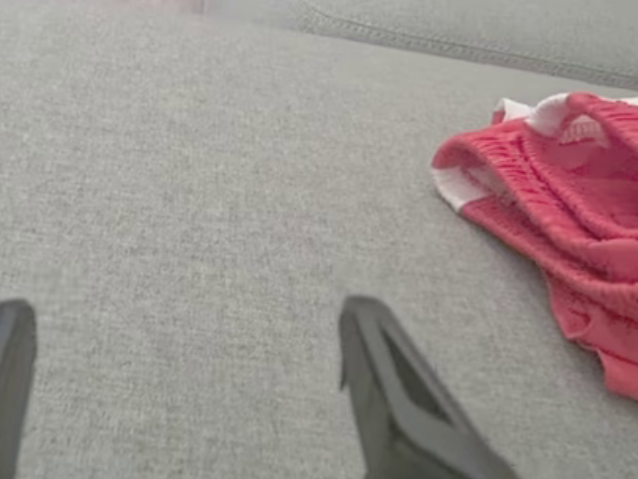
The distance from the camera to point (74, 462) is 16.3 cm.
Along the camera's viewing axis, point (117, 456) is 16.8 cm out.
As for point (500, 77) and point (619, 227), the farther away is point (500, 77).
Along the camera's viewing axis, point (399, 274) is 24.6 cm out.
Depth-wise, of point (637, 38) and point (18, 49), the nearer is point (18, 49).
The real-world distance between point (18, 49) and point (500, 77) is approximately 26.2 cm.
